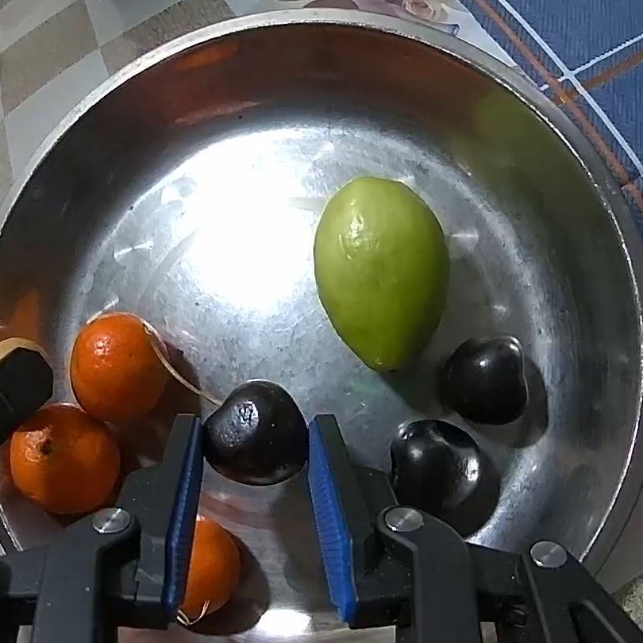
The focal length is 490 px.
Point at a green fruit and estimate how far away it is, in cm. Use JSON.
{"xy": [381, 262], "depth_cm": 12.1}
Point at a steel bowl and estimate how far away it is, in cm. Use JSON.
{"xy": [174, 201], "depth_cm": 18.5}
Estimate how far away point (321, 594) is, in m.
0.14
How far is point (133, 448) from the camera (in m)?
0.17
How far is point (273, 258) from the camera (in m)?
0.17
